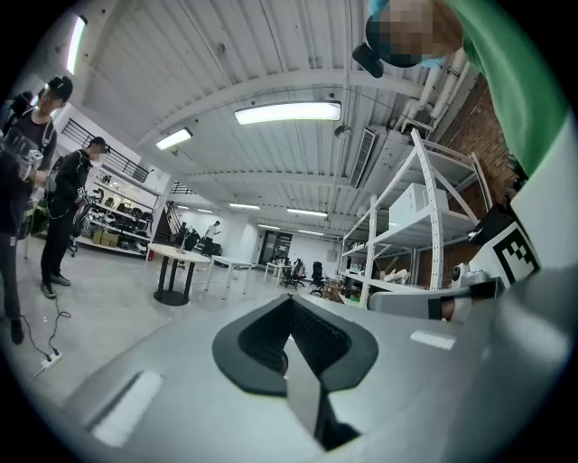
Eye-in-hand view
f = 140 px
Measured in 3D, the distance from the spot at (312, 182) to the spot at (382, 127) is 1674 mm.
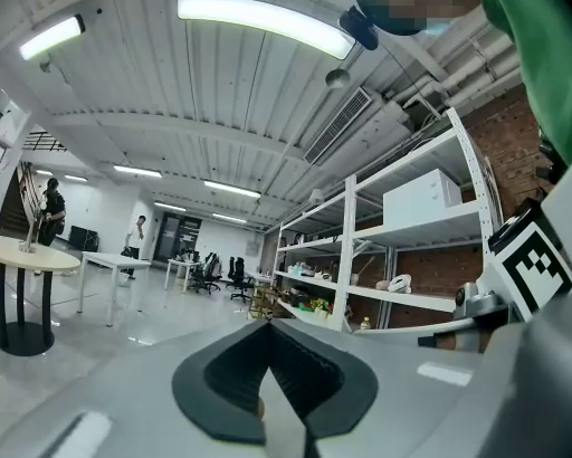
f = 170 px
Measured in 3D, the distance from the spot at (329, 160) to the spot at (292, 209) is 2556 mm.
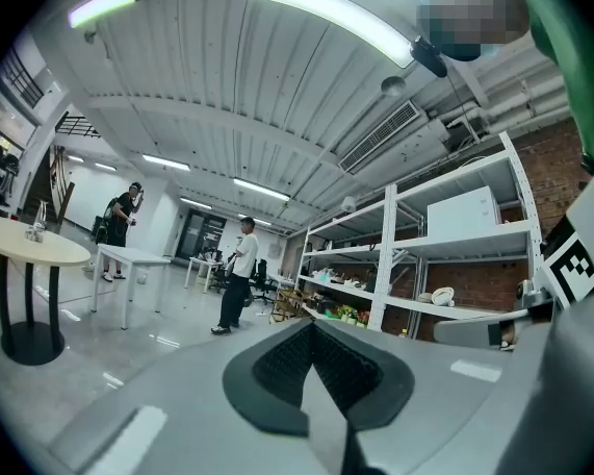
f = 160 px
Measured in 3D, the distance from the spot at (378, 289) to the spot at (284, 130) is 2290 mm.
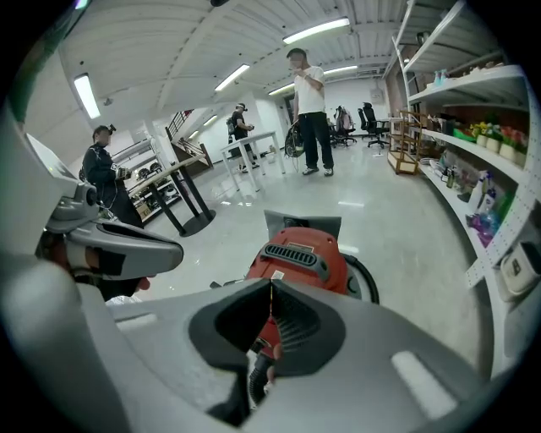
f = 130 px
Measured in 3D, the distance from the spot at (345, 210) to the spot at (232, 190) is 1902 mm.
